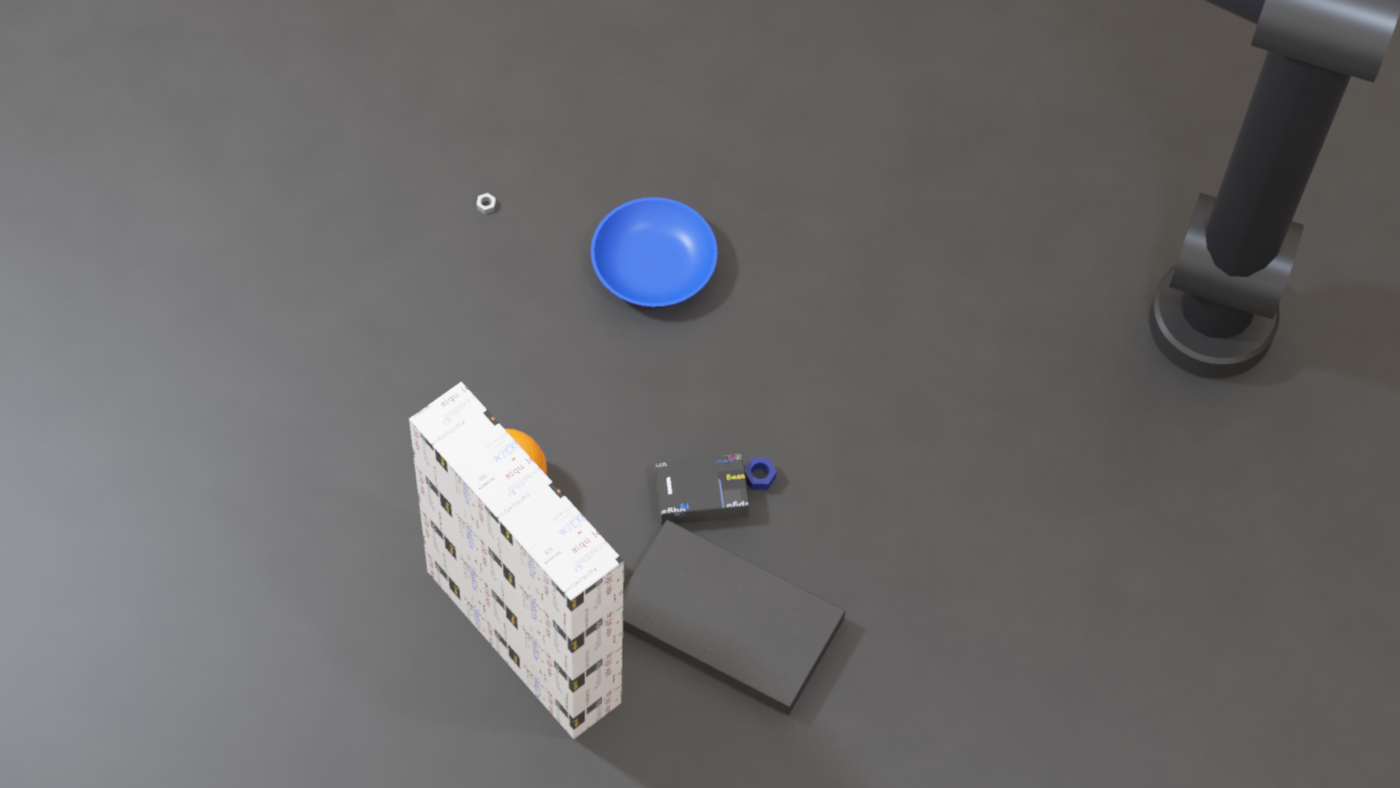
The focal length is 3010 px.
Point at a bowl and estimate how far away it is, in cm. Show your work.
Position in the image: (654, 251)
Endpoints: (591, 251), (716, 251)
Apparent span = 716 - 591 = 125 px
Actual span ≈ 11.7 cm
Depth = focal length · actual span / apparent span = 3010 · 11.7 / 125 = 281.7 cm
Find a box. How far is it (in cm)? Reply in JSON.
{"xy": [519, 559], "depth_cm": 238.7}
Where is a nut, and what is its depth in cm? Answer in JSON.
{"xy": [486, 208], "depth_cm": 283.3}
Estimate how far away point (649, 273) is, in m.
2.811
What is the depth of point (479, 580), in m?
2.532
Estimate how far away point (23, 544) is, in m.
2.666
